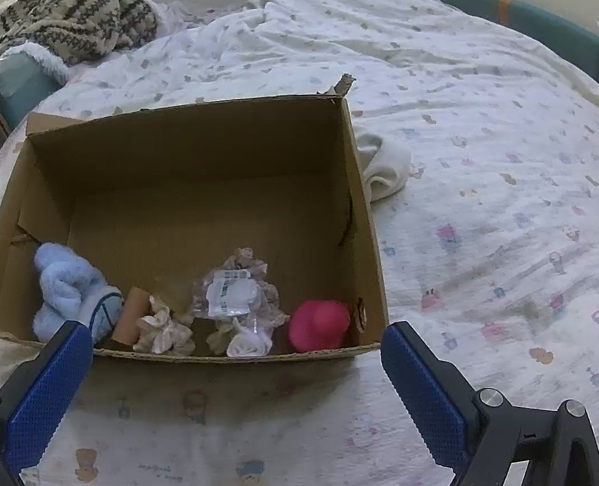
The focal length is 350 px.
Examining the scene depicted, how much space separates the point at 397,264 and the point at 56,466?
1.108ft

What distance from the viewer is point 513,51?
2.382 ft

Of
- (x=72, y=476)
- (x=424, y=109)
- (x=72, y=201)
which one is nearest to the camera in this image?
(x=72, y=476)

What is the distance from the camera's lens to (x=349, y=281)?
10.66 inches

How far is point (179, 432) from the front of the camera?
0.689ft

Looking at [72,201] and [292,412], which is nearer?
[292,412]

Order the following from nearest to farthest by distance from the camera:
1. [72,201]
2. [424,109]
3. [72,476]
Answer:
[72,476] < [72,201] < [424,109]

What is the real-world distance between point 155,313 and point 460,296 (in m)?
0.26

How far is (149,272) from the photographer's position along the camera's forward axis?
0.29 metres

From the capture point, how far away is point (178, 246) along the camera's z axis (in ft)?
0.99

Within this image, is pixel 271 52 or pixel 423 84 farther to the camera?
pixel 271 52

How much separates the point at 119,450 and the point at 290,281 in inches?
7.55

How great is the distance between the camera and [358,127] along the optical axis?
0.38 metres

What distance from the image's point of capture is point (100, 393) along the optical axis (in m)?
0.22

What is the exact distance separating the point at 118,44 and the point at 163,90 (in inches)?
12.51

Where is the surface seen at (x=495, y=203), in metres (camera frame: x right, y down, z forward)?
(0.227, -0.042, 0.352)

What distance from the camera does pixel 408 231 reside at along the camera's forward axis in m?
0.34

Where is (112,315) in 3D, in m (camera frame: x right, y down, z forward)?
(-0.148, 0.061, 0.248)

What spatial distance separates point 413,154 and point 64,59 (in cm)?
74.3

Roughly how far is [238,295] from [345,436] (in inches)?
4.97

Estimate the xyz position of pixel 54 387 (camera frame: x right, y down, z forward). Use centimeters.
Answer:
(-6.3, 4.0, 6.9)

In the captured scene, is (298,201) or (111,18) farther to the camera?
(111,18)

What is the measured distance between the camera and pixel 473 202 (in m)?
0.35
